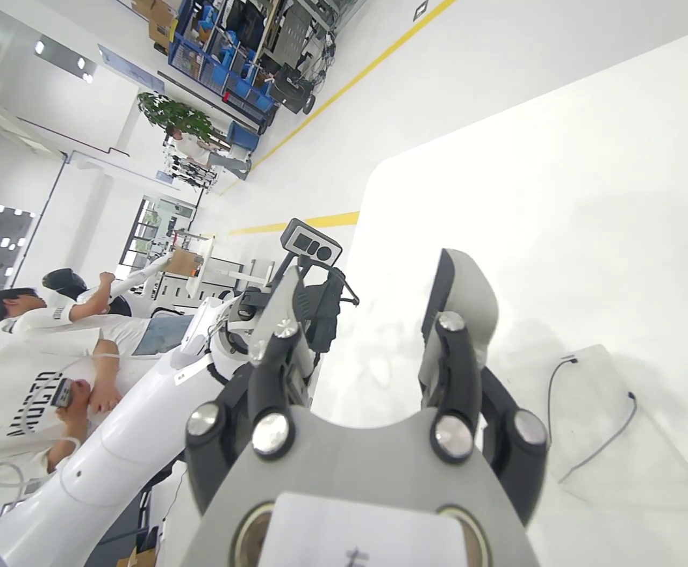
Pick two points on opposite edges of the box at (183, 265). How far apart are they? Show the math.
Actual size ≈ 24.4 cm
Opposite edges: (179, 275), (190, 251)
Apparent size = √((190 - 179)² + (275 - 251)²) = 26 px
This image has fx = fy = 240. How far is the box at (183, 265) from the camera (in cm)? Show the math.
Depth = focal length × actual size / apparent size = 240 × 24.4 / 26 = 225.2 cm
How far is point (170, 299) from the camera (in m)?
2.916
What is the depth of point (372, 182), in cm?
53.1
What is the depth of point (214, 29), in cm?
363.6
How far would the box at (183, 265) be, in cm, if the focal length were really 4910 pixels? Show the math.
Depth = focal length × actual size / apparent size = 4910 × 24.4 / 26 = 4607.8 cm
